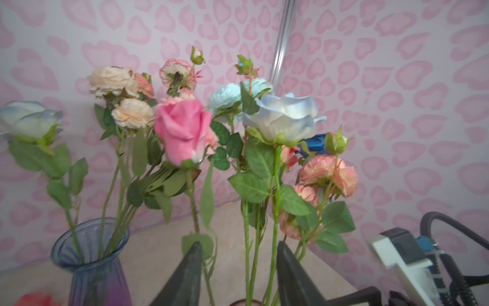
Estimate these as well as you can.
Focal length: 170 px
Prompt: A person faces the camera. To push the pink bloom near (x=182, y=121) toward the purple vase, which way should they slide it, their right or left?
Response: right

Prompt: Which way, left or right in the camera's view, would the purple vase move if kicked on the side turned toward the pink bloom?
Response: left

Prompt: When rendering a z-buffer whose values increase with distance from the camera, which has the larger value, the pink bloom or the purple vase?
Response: the purple vase

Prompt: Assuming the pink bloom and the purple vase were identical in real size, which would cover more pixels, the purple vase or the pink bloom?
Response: the pink bloom

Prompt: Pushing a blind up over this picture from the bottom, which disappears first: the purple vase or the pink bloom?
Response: the purple vase

